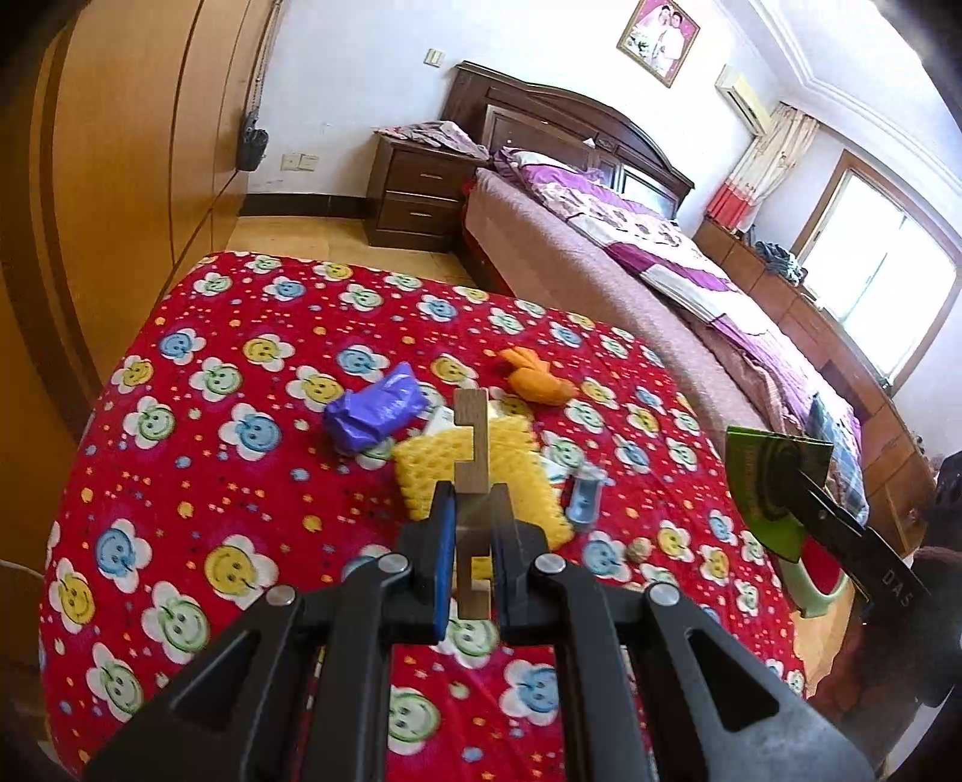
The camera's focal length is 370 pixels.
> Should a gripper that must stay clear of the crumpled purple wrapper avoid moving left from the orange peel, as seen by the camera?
yes
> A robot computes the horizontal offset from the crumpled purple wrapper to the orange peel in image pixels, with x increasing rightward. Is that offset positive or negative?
positive
